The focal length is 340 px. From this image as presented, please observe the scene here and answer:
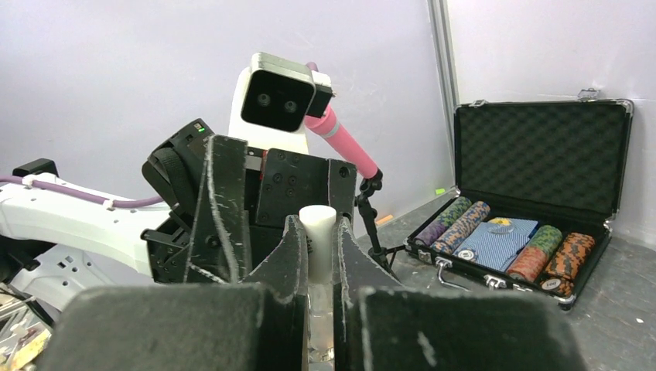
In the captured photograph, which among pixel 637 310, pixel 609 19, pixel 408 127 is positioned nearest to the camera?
pixel 637 310

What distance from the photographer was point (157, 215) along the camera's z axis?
0.336 metres

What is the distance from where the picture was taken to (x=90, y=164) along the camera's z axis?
0.621 metres

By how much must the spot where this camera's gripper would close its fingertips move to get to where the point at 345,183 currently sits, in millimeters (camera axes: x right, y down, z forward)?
(14, -19, 69)

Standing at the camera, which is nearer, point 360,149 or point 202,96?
point 360,149

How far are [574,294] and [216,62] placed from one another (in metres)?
0.716

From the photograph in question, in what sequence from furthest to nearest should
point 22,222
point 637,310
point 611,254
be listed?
point 611,254 > point 637,310 > point 22,222

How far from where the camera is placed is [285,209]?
21.5 centimetres

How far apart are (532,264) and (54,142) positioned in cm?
84.5

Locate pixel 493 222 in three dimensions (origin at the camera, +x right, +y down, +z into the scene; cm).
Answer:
(33.7, 7.2, 67.2)

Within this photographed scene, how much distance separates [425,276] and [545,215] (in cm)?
25.9

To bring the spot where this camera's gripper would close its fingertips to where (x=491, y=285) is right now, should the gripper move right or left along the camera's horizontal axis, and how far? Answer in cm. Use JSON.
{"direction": "right", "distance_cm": 26.8}

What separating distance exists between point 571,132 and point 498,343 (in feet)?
2.274

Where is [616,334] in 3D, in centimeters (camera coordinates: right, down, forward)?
(38.8, 19.7, 44.4)

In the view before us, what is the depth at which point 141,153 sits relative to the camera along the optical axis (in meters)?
0.649

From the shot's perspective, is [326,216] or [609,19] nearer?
[326,216]

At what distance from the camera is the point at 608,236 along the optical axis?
554 mm

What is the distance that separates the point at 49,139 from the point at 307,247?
693 mm

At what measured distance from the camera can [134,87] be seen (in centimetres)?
61.0

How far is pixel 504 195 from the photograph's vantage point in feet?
2.333

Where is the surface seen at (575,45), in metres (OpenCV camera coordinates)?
(0.421, -0.239, 0.559)

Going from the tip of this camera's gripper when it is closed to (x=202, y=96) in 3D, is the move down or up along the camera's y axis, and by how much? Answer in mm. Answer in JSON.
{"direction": "up", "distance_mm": 195}

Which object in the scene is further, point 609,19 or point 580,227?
point 580,227

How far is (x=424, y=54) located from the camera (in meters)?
0.813

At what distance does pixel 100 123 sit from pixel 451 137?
81.1 cm

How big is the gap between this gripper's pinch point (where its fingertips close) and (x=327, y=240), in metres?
0.037

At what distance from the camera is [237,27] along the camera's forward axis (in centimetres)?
64.3
